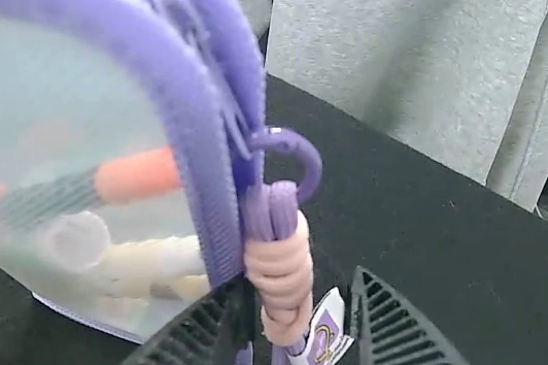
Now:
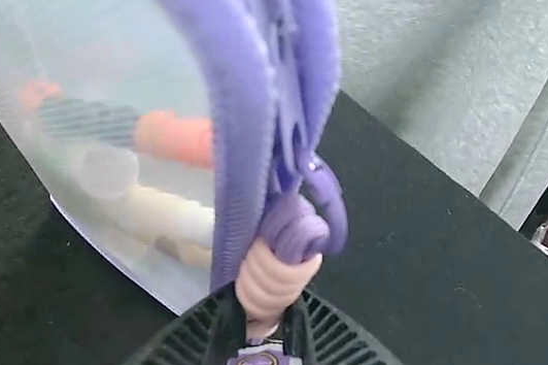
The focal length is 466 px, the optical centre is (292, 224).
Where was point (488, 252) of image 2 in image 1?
[499, 239]
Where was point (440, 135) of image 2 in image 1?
[437, 122]
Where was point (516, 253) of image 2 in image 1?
[529, 234]
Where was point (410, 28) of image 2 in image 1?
[385, 23]
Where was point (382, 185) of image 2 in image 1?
[378, 191]
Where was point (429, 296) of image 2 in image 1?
[442, 298]
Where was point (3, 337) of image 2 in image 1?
out of view
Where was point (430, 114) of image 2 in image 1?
[422, 103]
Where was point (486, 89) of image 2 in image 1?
[474, 67]
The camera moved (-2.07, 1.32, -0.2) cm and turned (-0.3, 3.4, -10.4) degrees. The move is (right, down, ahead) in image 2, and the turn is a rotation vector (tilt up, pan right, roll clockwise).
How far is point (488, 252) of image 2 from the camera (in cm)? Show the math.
In image 1: (499, 239)
Lens distortion: small
Corrected for the turn = (499, 239) rotated by (0.3, -3.4, 10.4) degrees = (461, 270)
Parallax in x = 461 - 488 = -27 px
Pixels from centre = 461 - 292 = 169 px
Depth = (focal length · move right - pixels from centre · move ahead) / parallax = (466 · (-2.07) - 169 · (-0.2)) / (-27) = (-964.62 - (-33.8)) / (-27) = -930.82 / (-27) = 34.5 cm
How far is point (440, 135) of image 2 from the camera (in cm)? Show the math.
In image 1: (437, 122)
Lens distortion: small
Corrected for the turn = (437, 122) rotated by (0.3, -3.4, 10.4) degrees = (423, 146)
Parallax in x = 423 - 440 = -17 px
Pixels from centre = 423 - 292 = 131 px
Depth = (focal length · move right - pixels from centre · move ahead) / parallax = (466 · (-2.07) - 131 · (-0.2)) / (-17) = (-964.62 - (-26.2)) / (-17) = -938.42 / (-17) = 55.2 cm
